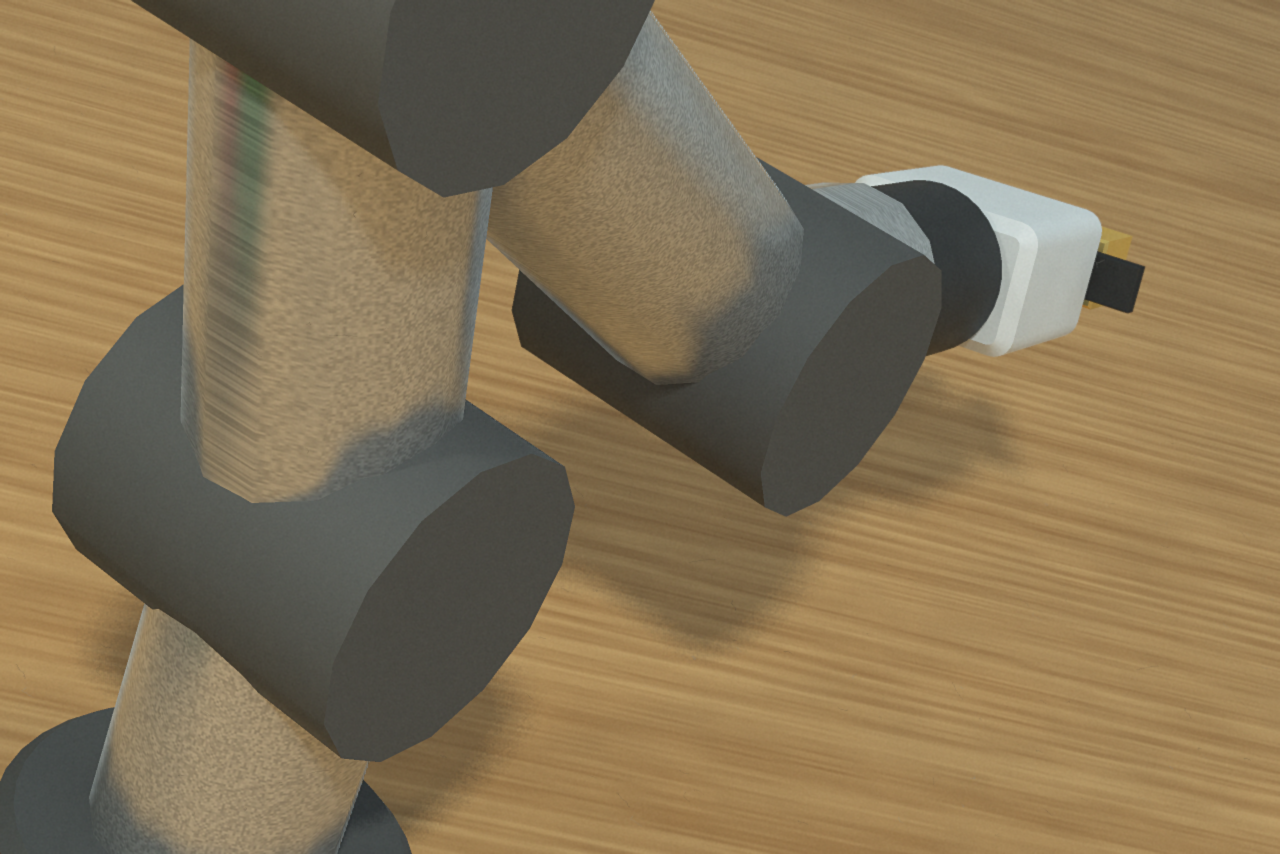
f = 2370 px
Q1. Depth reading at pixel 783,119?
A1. About 1287 mm from the camera.

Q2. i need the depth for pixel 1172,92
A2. 1615 mm from the camera.

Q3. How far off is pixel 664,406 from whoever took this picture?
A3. Its depth is about 610 mm.

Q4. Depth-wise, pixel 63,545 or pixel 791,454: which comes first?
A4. Pixel 791,454 is in front.

